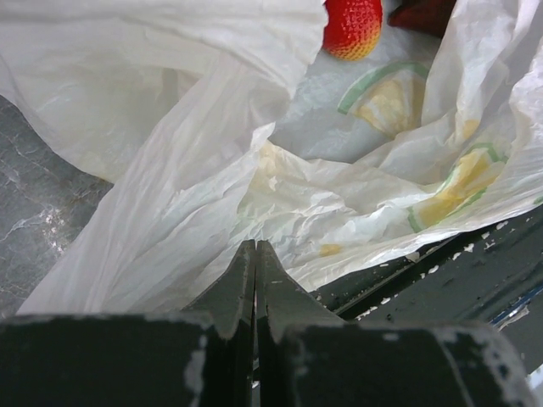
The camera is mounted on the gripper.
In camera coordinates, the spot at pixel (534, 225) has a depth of 27.6 cm.
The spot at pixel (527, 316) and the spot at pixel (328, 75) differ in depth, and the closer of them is the spot at pixel (328, 75).
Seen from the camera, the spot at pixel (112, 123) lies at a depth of 15.1 cm.
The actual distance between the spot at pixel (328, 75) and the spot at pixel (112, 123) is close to 12.5 cm.
